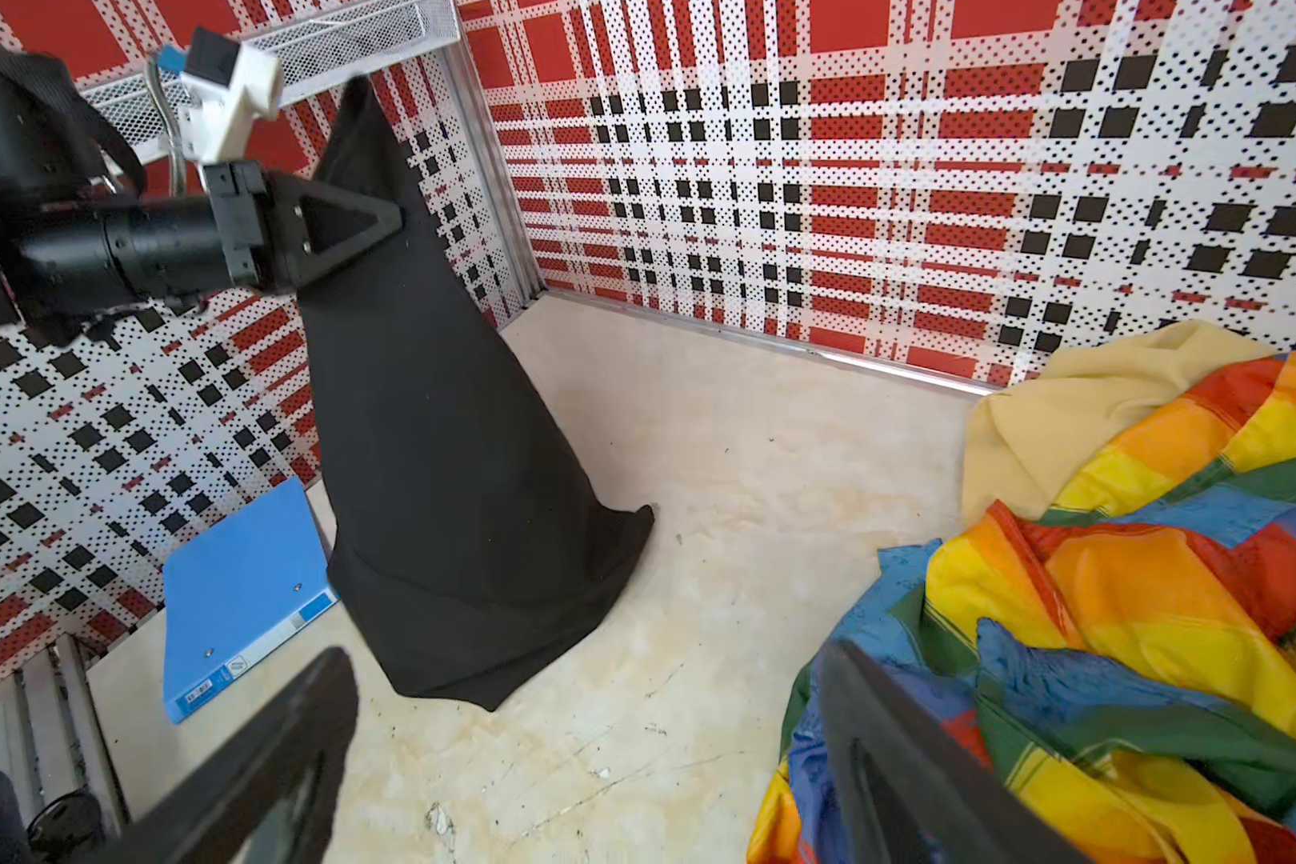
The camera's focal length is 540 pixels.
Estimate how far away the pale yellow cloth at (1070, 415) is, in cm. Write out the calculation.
Real size ≈ 23.1 cm
Edges: (962, 492), (1205, 322)
Size in the image = √((1205 − 962)² + (492 − 322)²) = 297 px
Depth = focal length × real size / size in the image = 540 × 23.1 / 297 = 42.0 cm
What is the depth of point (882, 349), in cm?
64.9
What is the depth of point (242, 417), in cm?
68.1
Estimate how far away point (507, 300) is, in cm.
97.1
